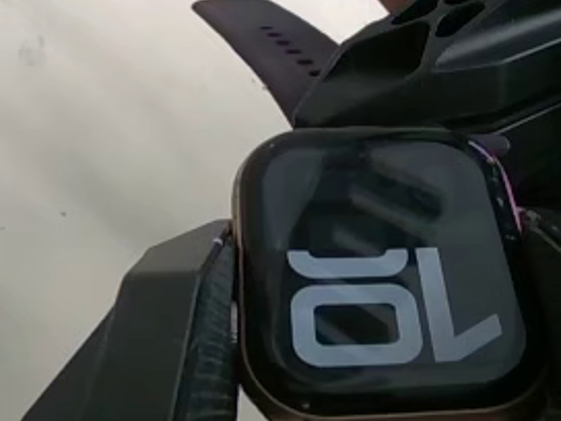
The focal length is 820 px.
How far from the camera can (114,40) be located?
29.9 cm

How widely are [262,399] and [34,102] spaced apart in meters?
0.188

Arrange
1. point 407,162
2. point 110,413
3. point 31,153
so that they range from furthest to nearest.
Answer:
point 31,153 → point 407,162 → point 110,413

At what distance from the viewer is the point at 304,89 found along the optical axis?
129 mm

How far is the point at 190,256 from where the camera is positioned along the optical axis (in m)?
0.090

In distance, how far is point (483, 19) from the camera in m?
0.108

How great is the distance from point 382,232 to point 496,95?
0.102 ft

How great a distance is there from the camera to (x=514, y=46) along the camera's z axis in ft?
0.365

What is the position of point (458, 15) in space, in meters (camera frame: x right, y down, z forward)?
(0.025, -0.027, 0.112)

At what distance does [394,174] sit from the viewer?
10.0 cm

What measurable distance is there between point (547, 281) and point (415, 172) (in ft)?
0.071

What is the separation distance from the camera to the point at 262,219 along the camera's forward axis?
0.096 meters

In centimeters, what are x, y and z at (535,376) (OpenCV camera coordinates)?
(2.7, 1.7, 8.4)

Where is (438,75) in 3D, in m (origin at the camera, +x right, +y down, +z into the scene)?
(0.021, -0.018, 0.105)

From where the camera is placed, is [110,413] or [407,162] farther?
[407,162]

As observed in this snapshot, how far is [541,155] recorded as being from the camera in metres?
0.127

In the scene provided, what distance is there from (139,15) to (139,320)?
0.867 ft

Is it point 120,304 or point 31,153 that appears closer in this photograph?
point 120,304

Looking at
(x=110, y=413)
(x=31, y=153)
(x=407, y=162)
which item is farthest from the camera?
(x=31, y=153)

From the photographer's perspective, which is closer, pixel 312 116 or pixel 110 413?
pixel 110 413

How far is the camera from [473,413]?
0.082 m

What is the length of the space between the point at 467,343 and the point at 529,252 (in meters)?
0.015

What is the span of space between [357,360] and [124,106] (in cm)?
21.5
